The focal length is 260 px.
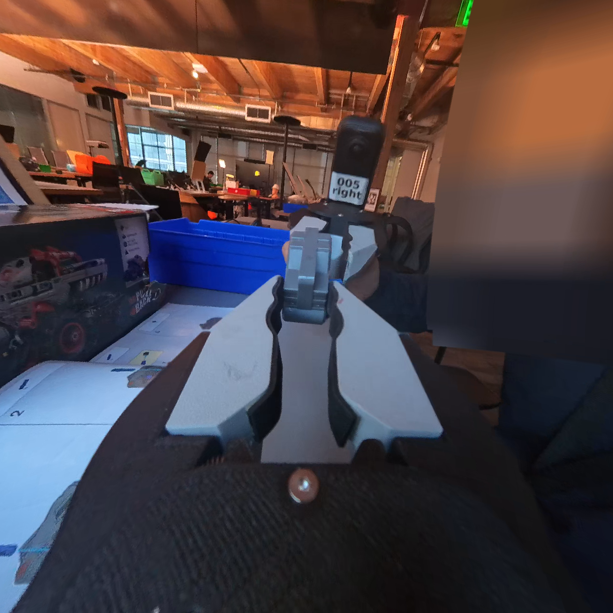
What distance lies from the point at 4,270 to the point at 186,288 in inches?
11.98

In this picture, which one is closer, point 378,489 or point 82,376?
point 378,489

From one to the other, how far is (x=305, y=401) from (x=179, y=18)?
192.89 inches

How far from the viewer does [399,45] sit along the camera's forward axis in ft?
9.63

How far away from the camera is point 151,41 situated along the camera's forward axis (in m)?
3.29

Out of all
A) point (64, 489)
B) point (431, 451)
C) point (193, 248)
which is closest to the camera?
point (431, 451)

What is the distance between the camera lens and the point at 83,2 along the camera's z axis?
3.18 metres

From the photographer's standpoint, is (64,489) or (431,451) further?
(64,489)

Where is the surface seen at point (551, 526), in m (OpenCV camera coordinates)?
(0.187, 0.168, 0.196)

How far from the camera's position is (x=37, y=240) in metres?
0.20

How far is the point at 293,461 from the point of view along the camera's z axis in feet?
0.64

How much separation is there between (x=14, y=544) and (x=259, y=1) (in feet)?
15.38

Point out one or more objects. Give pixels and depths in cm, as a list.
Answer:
- blue bin [215, 255]: 45.3 cm

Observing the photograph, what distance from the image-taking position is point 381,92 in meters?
4.75

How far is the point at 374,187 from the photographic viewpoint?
3.75 meters

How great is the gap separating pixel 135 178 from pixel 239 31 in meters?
2.20

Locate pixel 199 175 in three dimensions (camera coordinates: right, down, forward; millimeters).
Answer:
(-1342, -1633, 3213)

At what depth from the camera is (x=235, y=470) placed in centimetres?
5.2
